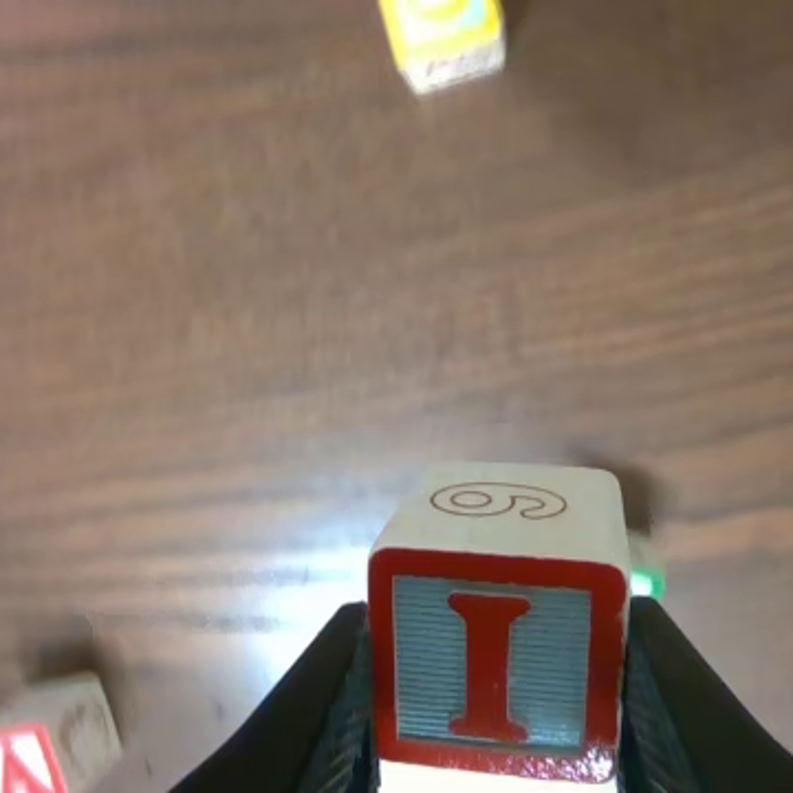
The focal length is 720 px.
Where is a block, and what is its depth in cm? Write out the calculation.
Pixel: (498, 560)
Edges: (370, 612), (623, 627)
Span in the image = √((623 - 370)² + (627 - 612)²) = 253 px
True span ≈ 2.9 cm
Distance = focal length × true span / span in the image = 720 × 2.9 / 253 = 8.3 cm
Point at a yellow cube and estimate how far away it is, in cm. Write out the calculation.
Pixel: (439, 62)
Edges: (393, 46), (503, 46)
Span in the image = 503 - 393 = 110 px
True span ≈ 3.0 cm
Distance = focal length × true span / span in the image = 720 × 3.0 / 110 = 19.6 cm
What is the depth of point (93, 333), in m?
0.238
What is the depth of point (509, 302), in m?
0.228
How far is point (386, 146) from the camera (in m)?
0.223
